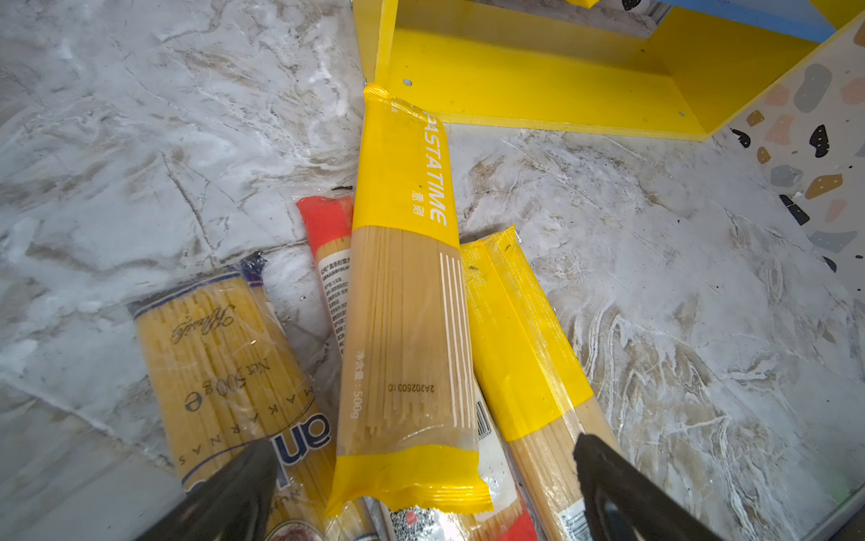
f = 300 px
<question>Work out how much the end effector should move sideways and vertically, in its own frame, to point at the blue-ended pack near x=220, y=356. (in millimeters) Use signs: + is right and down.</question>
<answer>(-115, 23)</answer>
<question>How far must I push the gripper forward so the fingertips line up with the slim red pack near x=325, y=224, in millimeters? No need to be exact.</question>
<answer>158</answer>
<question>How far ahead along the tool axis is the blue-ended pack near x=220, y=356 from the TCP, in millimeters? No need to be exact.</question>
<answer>77</answer>
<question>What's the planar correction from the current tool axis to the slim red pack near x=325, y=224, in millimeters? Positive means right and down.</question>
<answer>(-72, -24)</answer>
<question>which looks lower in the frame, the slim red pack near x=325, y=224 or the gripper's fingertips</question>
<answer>the gripper's fingertips</answer>
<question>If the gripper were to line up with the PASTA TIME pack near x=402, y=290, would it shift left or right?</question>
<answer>left</answer>
